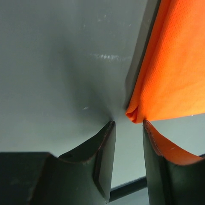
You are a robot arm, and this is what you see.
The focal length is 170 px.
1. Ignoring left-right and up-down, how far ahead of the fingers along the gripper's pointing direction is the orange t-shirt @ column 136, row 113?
0.005m
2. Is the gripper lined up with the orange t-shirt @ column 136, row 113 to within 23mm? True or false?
true
